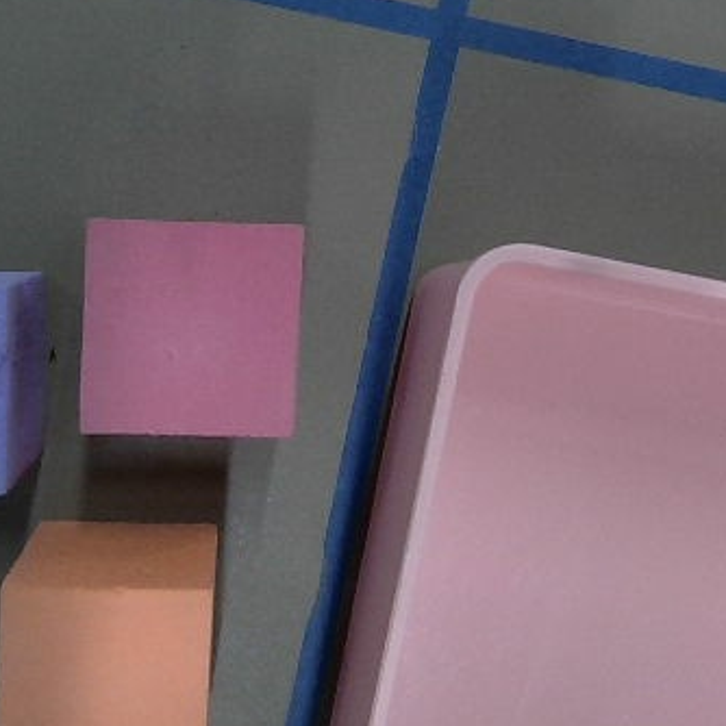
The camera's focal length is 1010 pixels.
grip width for the pink cube at (190, 322) ... 59 millimetres
farther object (the orange cube at (103, 601) | the pink tray) ... The pink tray
